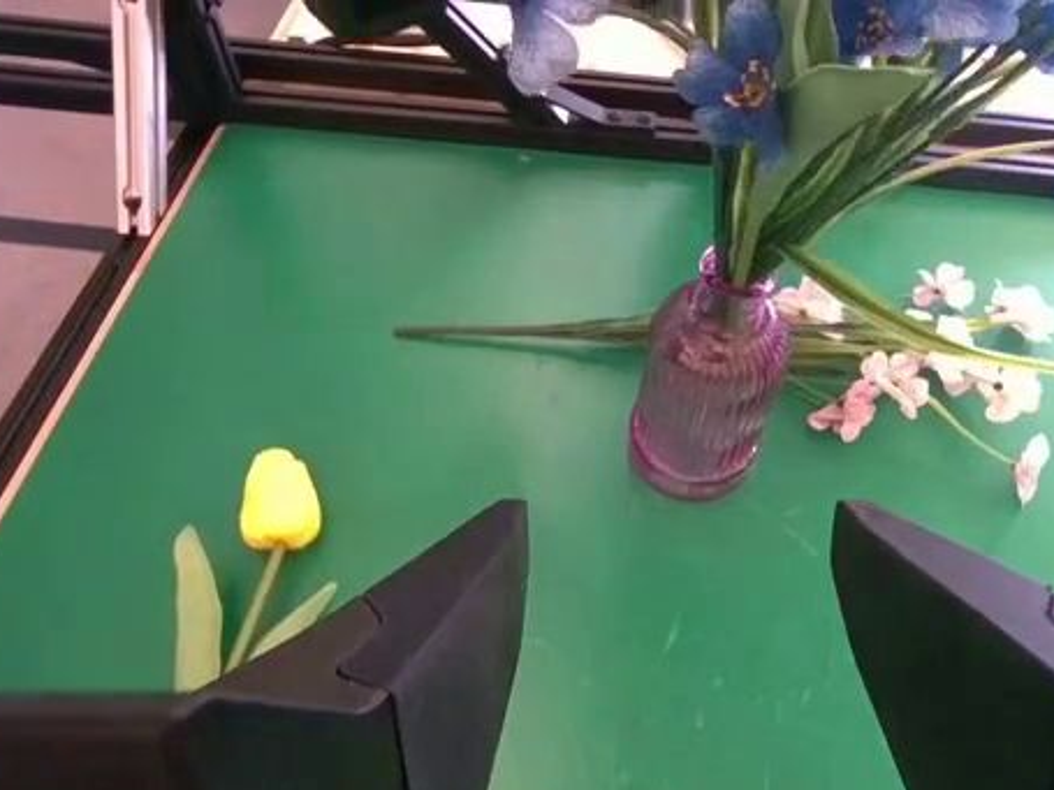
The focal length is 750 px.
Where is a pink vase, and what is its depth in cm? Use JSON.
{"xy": [716, 339], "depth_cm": 29.4}
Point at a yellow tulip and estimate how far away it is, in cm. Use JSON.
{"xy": [279, 496], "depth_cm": 31.7}
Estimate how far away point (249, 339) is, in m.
0.404
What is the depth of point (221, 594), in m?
0.323
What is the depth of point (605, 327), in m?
0.417
